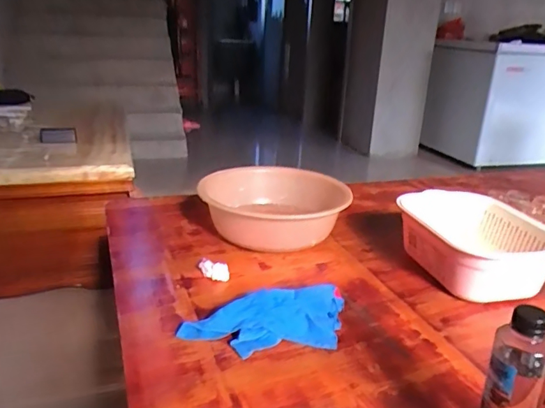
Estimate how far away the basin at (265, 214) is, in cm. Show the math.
Opposite edges: (197, 193), (352, 193)
True size ~ 34.7 cm
Size in the image = 352 - 197 = 155 px
Focal length ~ 480 px
Distance from the camera = focal length * true size / size in the image = 480 * 34.7 / 155 = 107.5 cm
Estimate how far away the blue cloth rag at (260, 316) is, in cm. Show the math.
Opposite edges: (176, 330), (340, 312)
True size ~ 25.0 cm
Size in the image = sqrt((340 - 176)**2 + (330 - 312)**2) = 165 px
Distance from the camera = focal length * true size / size in the image = 480 * 25.0 / 165 = 72.7 cm
